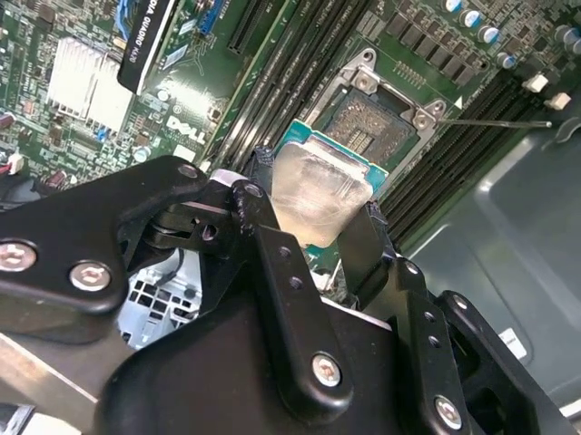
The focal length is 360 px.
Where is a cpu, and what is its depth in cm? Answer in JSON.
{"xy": [319, 188], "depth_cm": 14.5}
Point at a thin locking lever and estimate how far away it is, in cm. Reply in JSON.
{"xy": [495, 122], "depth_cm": 22.6}
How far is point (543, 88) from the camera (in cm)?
20.3
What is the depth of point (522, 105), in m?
0.219
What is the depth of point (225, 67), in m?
0.212
